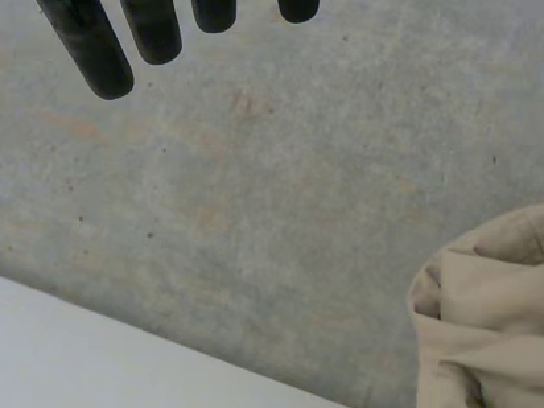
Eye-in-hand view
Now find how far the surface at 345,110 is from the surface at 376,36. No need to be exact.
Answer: About 9 cm, straight-line.
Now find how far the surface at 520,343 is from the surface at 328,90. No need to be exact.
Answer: About 37 cm, straight-line.
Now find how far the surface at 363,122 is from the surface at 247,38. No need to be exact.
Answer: About 17 cm, straight-line.
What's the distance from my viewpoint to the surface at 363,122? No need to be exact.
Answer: Depth: 62 cm.
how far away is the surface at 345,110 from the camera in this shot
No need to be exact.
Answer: It's roughly 62 cm from the lens.
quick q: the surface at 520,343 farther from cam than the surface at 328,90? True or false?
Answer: False.
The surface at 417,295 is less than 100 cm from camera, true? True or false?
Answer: True.
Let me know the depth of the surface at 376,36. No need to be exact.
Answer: 60 cm from the camera.
